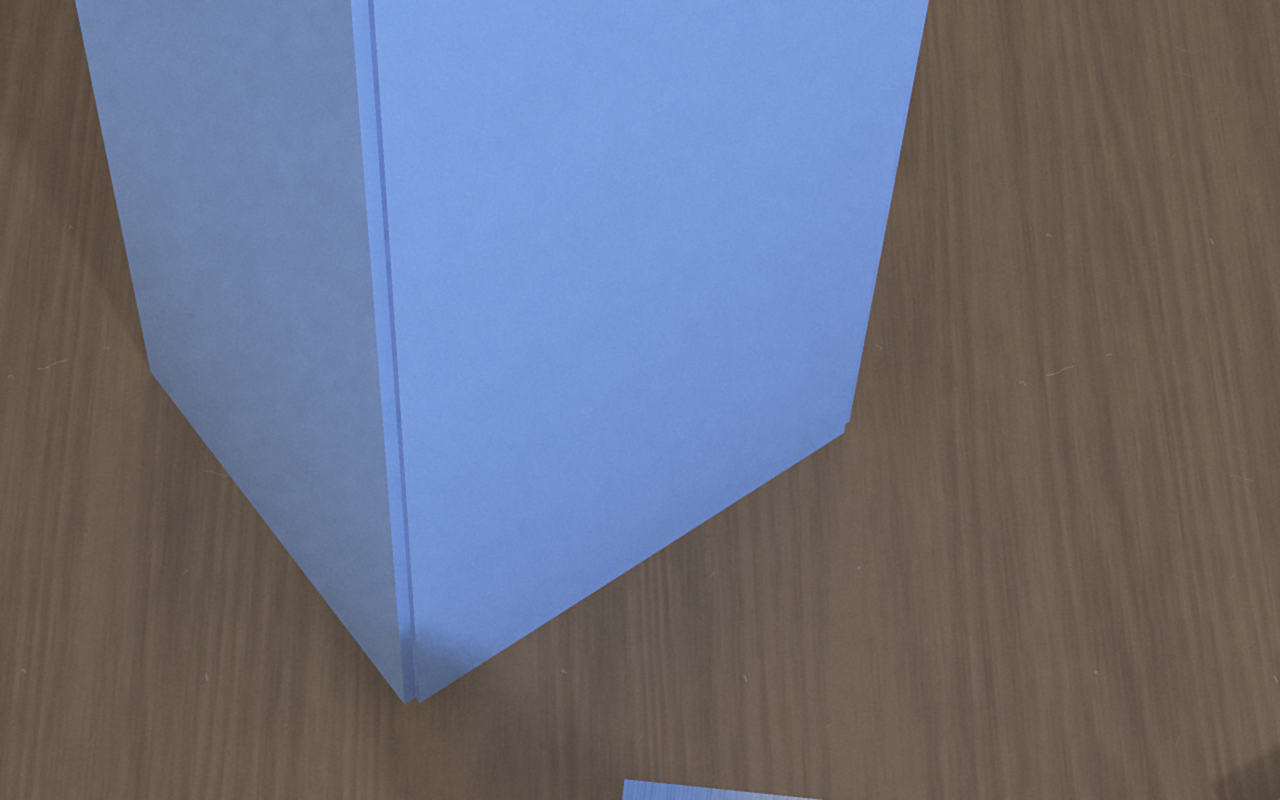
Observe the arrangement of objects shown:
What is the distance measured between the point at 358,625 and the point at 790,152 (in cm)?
32.6

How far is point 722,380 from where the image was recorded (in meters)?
1.282

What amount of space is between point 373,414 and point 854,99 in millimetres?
232

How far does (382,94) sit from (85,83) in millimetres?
610

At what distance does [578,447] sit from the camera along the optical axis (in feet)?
4.064

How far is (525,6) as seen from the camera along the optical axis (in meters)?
0.960

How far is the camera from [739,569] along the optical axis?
1.377 m

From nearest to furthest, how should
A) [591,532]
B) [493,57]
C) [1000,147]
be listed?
1. [493,57]
2. [591,532]
3. [1000,147]

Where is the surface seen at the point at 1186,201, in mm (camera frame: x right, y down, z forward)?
(285, -103, 1500)

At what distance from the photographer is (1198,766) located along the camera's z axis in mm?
1331

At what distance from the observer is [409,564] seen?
1221mm

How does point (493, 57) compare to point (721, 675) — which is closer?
point (493, 57)

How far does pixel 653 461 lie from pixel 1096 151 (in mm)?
356

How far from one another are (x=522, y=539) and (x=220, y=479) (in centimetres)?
19.4

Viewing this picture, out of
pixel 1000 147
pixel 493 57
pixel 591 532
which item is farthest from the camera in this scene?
pixel 1000 147

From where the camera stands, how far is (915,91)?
60.32 inches

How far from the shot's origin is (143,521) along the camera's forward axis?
4.523 ft

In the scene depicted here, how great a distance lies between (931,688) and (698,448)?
0.159 metres

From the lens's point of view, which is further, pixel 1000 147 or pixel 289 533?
pixel 1000 147

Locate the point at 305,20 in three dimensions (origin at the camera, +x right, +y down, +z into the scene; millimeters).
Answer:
(-110, -125, 949)

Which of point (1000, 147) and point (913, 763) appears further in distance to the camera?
point (1000, 147)

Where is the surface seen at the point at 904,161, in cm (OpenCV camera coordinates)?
(13.8, -12.5, 150.7)

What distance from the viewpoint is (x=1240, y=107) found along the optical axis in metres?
1.534
